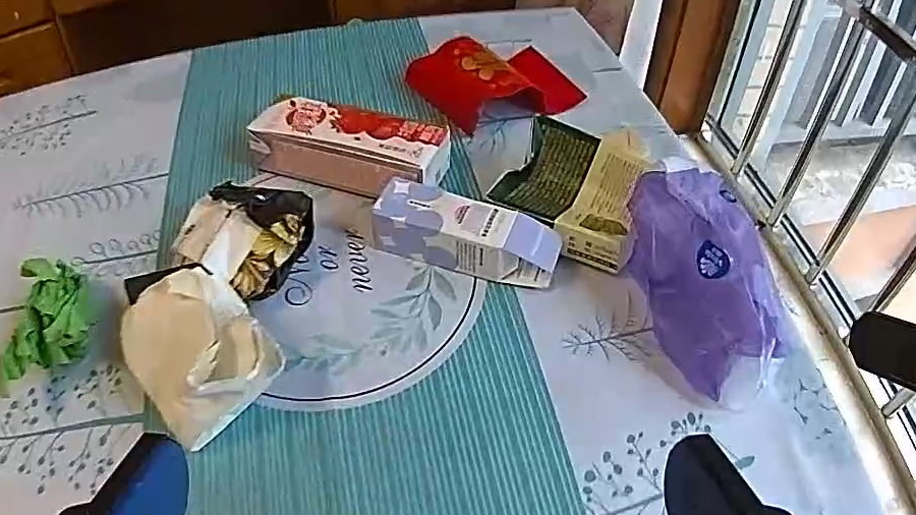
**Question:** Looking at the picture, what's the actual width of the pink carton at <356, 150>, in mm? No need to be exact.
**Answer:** 60 millimetres

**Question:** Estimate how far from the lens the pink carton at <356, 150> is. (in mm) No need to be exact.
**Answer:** 406 millimetres

